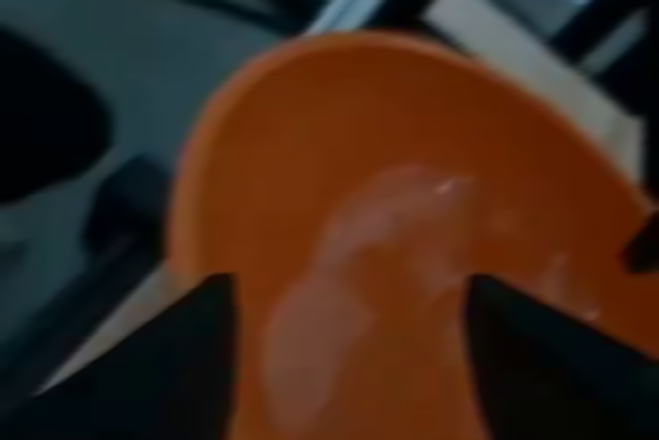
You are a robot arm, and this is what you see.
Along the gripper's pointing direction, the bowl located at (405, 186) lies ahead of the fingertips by 0.17 meters.
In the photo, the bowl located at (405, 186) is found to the right of the gripper.
